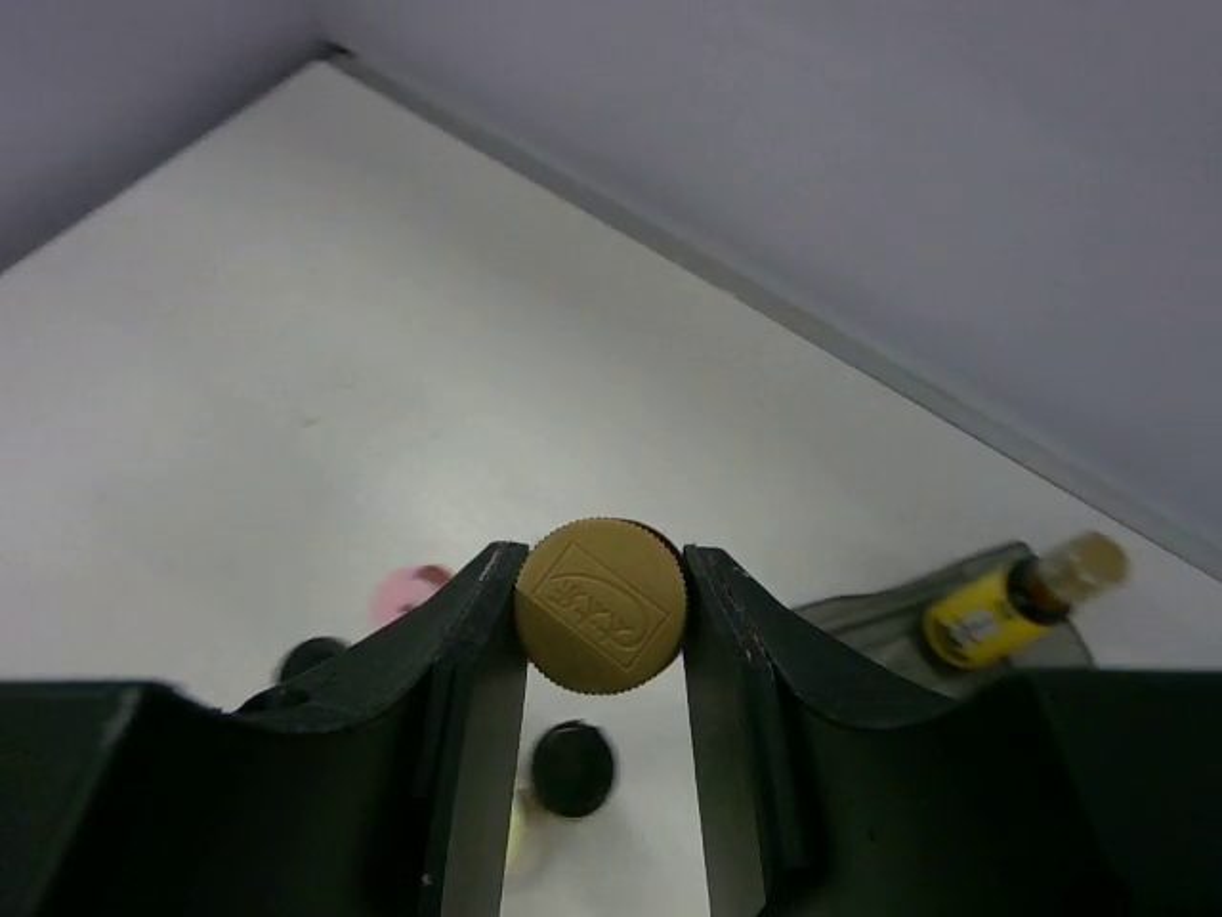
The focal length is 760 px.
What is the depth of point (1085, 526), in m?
0.512
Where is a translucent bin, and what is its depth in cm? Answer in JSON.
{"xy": [888, 616], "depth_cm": 47.7}
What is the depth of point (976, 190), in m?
0.447
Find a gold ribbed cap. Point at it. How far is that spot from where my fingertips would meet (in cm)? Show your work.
Where the fingertips would meet: pixel (604, 561), depth ≈ 14.9 cm
Gold ribbed cap: pixel (600, 606), depth ≈ 11.6 cm
Forward = object depth - fingertip depth = 11.6 - 14.9 = -3.3 cm
Right of the fingertips ≈ -0.1 cm
Down from the fingertips ≈ 0.3 cm
Straight-line distance = sqrt(forward^2 + right^2 + down^2) = sqrt((-3.3)^2 + (-0.1)^2 + 0.3^2) = 3.3 cm
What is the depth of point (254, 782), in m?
0.044
